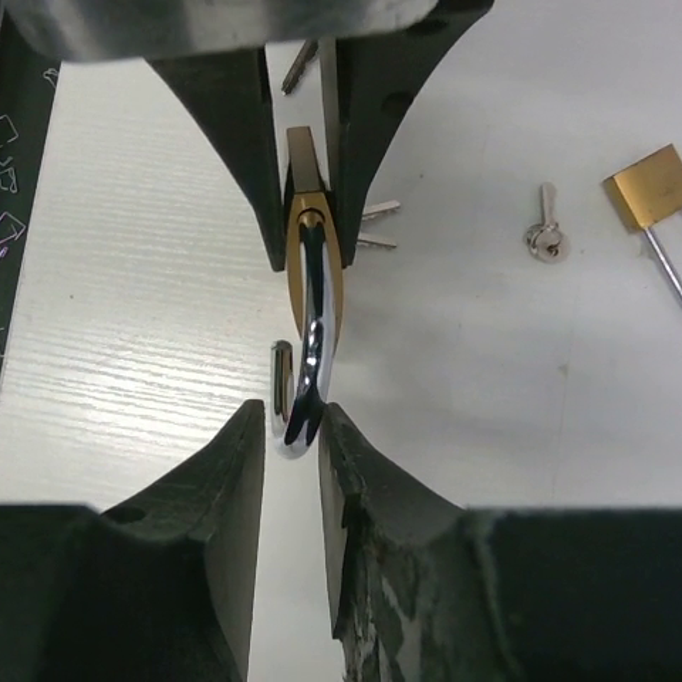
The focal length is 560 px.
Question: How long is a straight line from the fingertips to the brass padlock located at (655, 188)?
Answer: It's 0.187 metres.

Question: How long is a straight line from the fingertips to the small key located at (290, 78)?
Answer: It's 0.164 metres.

